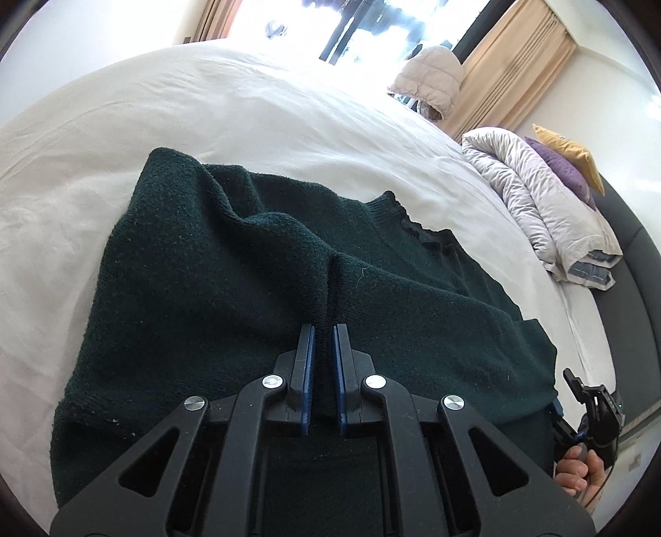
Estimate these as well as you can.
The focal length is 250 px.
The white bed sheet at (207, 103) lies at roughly 27.0 cm from the camera.
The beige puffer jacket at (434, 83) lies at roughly 154.6 cm from the camera.
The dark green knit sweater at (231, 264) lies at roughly 13.0 cm from the camera.
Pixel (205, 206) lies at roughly 13.9 cm from the camera.
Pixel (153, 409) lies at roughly 8.4 cm from the camera.
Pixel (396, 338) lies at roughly 16.1 cm from the camera.
